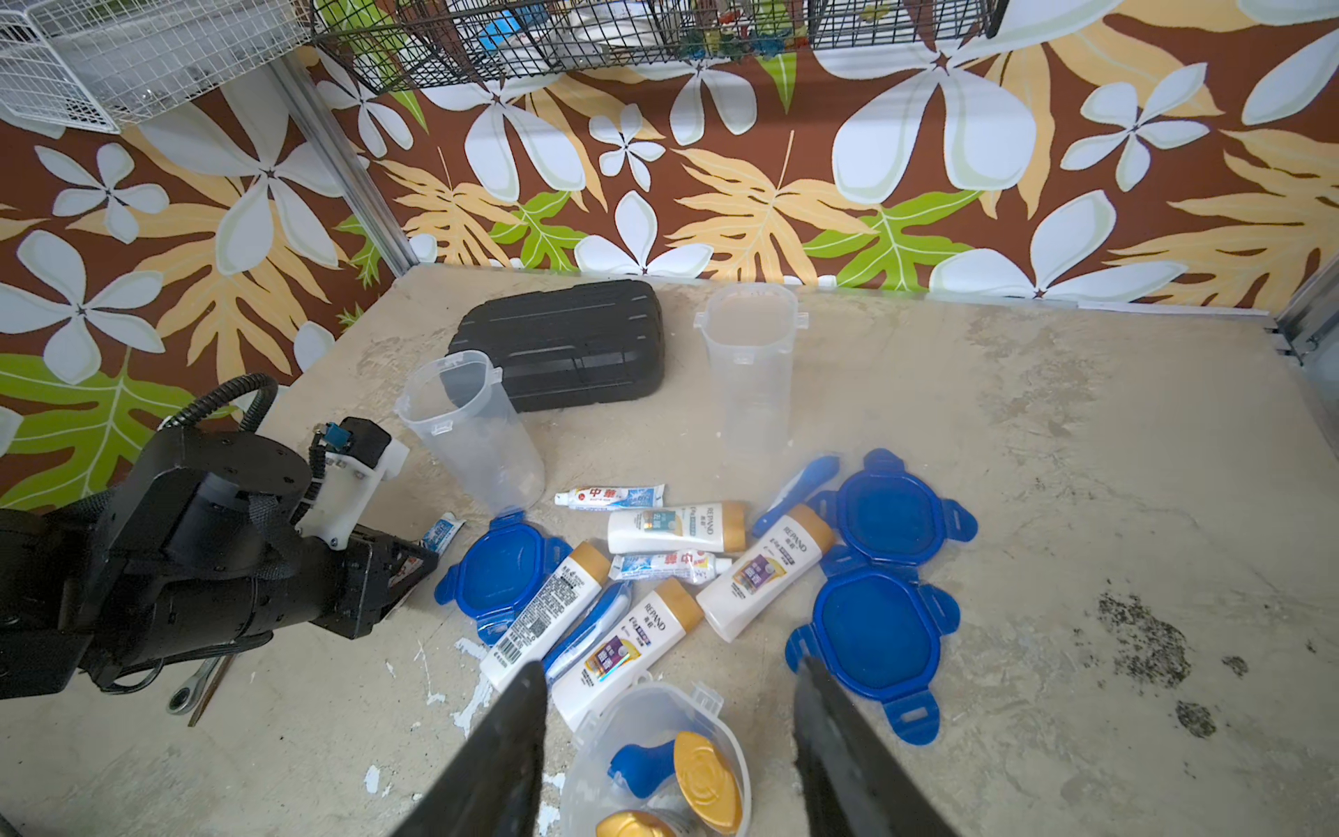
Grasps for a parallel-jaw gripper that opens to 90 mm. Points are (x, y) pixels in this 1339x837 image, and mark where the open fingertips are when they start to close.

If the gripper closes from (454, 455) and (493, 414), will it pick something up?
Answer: No

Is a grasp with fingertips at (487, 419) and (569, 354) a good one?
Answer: No

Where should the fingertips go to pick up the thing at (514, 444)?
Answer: [[429, 462], [521, 389]]

